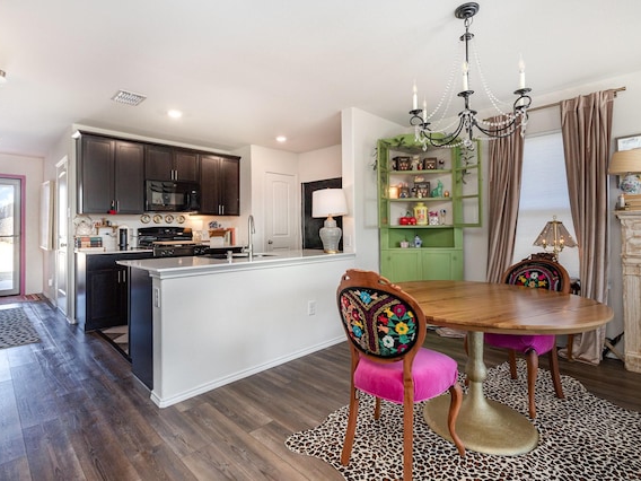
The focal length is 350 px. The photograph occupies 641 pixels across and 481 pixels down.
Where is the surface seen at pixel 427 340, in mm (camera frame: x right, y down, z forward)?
(1116, 1050, 3744)

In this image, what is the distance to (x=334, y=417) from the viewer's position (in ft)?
7.18

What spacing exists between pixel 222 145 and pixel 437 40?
382cm

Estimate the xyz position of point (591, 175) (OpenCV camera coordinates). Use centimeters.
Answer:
(239, -57, 319)

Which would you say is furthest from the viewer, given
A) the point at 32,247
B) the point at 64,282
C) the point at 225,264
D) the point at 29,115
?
the point at 32,247

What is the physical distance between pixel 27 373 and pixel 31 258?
4.53 m

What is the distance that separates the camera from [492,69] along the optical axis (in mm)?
3001

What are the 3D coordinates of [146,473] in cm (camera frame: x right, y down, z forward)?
(-85, 113, 168)

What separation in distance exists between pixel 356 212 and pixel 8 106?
12.5 ft

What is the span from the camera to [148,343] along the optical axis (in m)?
2.55

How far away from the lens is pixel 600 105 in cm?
316

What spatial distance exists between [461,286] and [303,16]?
208cm

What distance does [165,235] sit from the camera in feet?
16.8

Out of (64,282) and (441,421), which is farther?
(64,282)

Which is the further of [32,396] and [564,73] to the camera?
[564,73]

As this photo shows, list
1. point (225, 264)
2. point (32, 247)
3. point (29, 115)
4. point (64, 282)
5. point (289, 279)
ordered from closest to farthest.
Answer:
point (225, 264)
point (289, 279)
point (29, 115)
point (64, 282)
point (32, 247)

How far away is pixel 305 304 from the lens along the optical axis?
3389 millimetres

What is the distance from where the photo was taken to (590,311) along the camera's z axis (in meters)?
1.79

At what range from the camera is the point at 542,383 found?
269 centimetres

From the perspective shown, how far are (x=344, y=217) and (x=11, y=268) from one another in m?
6.32

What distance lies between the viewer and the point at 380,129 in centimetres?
425

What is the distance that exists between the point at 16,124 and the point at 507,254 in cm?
586

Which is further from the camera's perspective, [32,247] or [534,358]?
[32,247]
